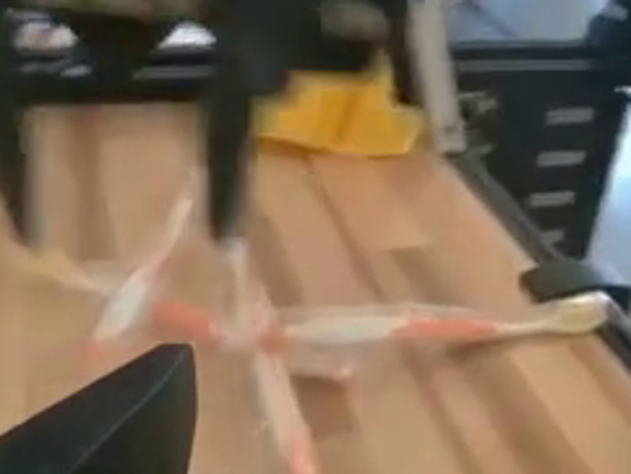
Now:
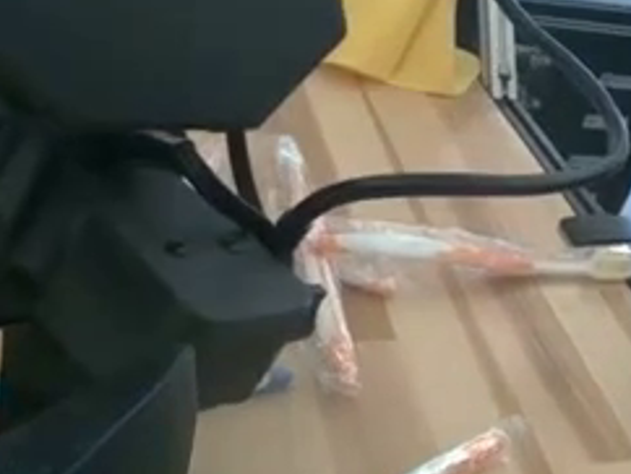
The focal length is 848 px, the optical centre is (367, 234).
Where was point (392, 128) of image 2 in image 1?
[340, 203]
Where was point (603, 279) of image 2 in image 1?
[570, 333]
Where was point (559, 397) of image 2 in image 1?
[535, 470]
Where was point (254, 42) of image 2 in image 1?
moved
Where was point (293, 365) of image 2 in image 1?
out of view
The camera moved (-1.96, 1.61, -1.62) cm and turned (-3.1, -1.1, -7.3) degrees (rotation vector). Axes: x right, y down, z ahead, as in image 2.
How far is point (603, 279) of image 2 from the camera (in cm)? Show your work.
Match in image 1: (570, 333)
Lens distortion: small
Corrected for the turn = (570, 333) rotated by (3.1, 1.1, 7.3) degrees = (575, 313)
Shift in y = 313 - 279 = 34 px
Pixels from centre = 313 - 234 = 79 px
Depth = (focal length * move down - pixels from centre * move ahead) / shift = (848 * 1.61 - 79 * (-1.62)) / 34 = (1365.28 - (-127.98)) / 34 = 1493.26 / 34 = 43.9 cm
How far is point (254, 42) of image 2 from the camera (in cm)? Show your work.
Match in image 1: it moved, so can't triangulate
Depth by eye ~ 14.7 cm
